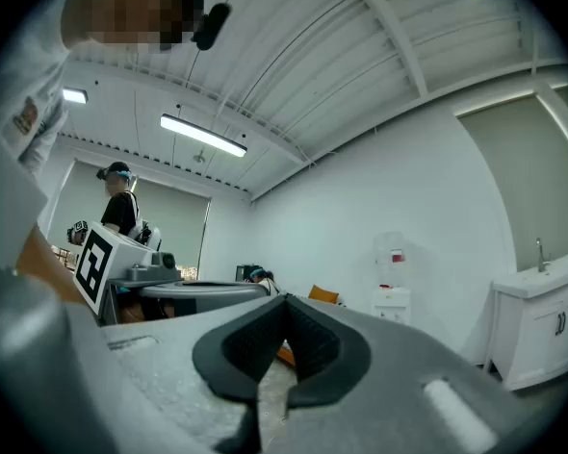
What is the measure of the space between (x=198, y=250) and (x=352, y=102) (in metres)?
3.858

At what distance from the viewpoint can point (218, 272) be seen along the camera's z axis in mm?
3050

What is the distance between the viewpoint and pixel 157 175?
2487mm

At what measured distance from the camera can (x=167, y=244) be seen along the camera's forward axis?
2.589m

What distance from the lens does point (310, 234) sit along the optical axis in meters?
2.151

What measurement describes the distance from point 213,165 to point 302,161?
1.865 metres

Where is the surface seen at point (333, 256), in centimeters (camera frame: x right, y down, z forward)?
(62.6, 37.5, 176.7)

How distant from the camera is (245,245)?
3.562 metres

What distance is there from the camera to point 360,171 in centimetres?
169.1

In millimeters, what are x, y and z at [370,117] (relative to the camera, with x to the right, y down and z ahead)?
(1112, -1414, 1432)

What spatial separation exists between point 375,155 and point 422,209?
89.6 cm

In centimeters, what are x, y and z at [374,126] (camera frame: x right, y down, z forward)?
(123.1, -136.3, 152.5)

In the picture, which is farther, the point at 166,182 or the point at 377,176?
the point at 166,182

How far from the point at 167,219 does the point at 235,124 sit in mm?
2438

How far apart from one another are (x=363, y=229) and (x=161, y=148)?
3.649 meters

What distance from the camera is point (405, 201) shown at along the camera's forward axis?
1.207m

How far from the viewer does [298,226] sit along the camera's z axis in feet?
7.809

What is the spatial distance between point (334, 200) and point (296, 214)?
2.429 feet

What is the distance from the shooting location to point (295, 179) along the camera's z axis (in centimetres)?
273.7

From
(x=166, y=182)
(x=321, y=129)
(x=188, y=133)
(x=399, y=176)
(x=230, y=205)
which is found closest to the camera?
(x=399, y=176)

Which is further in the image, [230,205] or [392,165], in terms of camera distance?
[230,205]

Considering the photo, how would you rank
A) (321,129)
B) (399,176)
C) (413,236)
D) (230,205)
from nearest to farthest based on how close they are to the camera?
(413,236) < (399,176) < (321,129) < (230,205)

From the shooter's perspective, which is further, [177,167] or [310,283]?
[177,167]
